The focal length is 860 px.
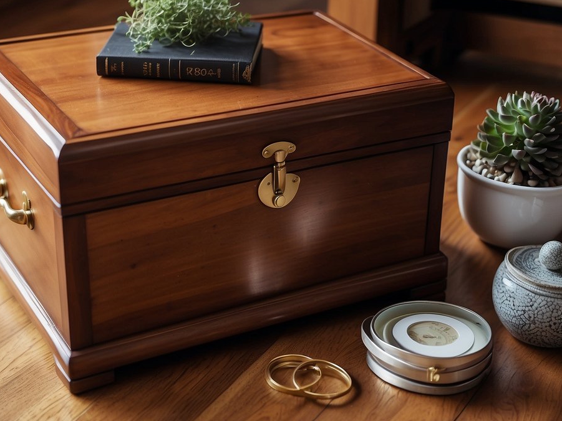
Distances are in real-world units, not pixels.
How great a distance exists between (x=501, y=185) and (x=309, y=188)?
386 mm

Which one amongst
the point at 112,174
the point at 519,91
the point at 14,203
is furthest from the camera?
the point at 519,91

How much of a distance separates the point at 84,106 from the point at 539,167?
770 millimetres

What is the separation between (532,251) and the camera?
4.35 feet

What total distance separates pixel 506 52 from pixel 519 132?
3.31 ft

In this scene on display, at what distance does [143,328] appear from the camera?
1.22 metres

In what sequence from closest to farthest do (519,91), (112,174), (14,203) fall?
(112,174)
(14,203)
(519,91)

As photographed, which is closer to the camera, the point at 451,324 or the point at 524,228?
the point at 451,324

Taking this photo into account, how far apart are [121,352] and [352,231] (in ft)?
1.30

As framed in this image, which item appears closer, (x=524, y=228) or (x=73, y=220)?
(x=73, y=220)

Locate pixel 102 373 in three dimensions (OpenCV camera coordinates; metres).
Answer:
(-0.25, 0.23, 1.20)

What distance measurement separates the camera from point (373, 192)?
4.35 ft

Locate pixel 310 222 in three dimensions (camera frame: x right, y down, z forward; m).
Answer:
(0.04, 0.02, 1.29)

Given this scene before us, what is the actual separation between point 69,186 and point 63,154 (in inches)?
1.7

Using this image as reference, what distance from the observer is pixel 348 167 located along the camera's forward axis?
1.29m

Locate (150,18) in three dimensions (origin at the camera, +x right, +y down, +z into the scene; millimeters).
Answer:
(-200, -293, 1313)

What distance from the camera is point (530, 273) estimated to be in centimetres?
126

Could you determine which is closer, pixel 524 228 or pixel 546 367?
pixel 546 367

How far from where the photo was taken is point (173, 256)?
3.92 ft

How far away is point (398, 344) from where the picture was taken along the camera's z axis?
1.23 m

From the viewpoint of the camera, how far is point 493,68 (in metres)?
2.47

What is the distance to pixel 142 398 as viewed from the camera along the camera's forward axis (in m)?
1.19

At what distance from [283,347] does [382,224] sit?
0.25 metres
